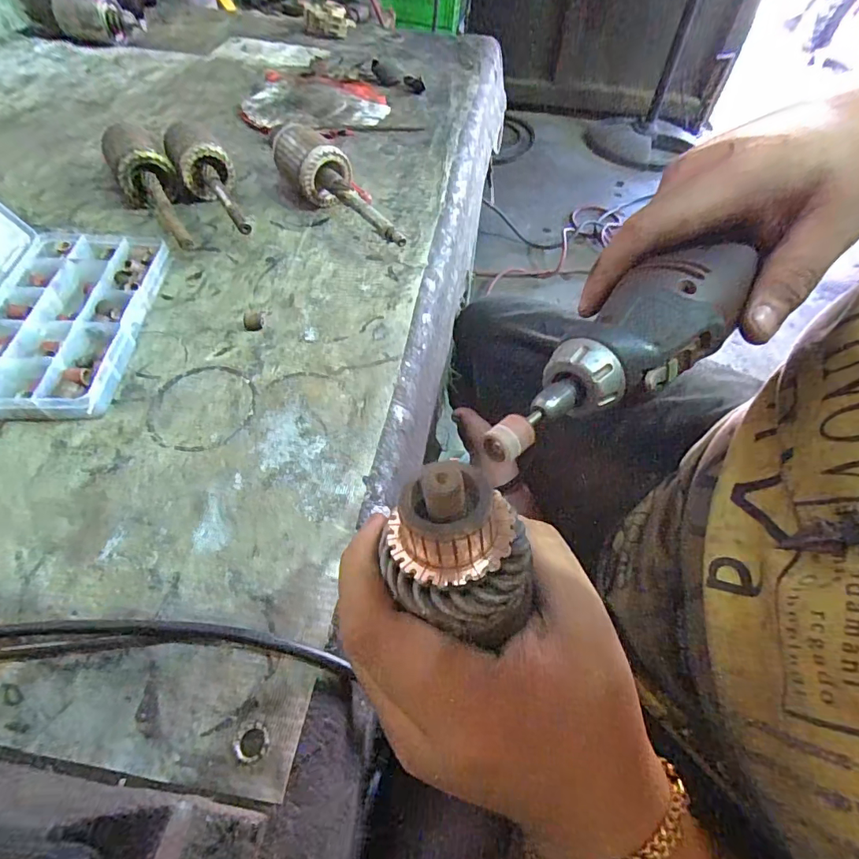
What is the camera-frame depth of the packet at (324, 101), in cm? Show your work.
Opposite edges: (239, 107), (391, 109)
True size across the view ≈ 19.2 cm
Size in pixels = √((391 - 239)² + (109 - 107)²) = 152 px
Focal length ≈ 460 px
Depth = focal length × true size / size in pixels = 460 × 19.2 / 152 = 58.1 cm
